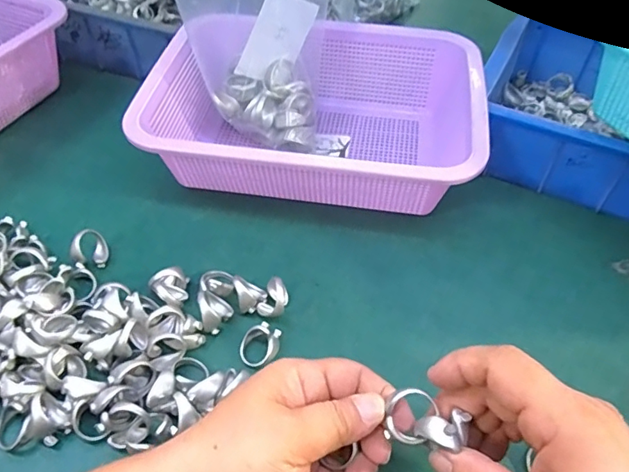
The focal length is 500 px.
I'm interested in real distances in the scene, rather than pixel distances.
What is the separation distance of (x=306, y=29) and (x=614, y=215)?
29.7 centimetres

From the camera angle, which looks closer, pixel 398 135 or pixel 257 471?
pixel 257 471

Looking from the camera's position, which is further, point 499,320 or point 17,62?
point 17,62

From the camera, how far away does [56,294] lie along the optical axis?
32.7 cm

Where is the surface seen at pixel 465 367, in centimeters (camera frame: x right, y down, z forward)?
(6.7, 5.8, 22.1)

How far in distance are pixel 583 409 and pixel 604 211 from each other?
265 mm

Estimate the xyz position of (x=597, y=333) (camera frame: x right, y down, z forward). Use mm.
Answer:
(192, 66, 338)

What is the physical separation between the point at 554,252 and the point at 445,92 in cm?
17.0

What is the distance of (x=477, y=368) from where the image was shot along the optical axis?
0.711 feet

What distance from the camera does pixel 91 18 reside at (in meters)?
0.490

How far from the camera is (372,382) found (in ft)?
0.840

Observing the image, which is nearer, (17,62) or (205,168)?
(205,168)

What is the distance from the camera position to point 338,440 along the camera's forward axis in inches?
9.10

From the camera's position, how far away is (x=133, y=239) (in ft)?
1.288

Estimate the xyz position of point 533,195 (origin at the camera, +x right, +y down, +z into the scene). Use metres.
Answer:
(0.184, -0.034, 0.420)

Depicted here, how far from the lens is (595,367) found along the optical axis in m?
0.322

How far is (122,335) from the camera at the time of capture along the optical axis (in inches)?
12.09

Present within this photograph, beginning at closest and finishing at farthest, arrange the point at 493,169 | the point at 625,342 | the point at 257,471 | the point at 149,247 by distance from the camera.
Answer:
the point at 257,471, the point at 625,342, the point at 149,247, the point at 493,169

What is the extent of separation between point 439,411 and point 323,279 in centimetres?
14.7

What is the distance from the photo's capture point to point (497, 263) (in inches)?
14.71

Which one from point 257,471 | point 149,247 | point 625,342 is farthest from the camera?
point 149,247

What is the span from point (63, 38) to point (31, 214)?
0.226 meters

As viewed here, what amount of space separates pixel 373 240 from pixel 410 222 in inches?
1.41
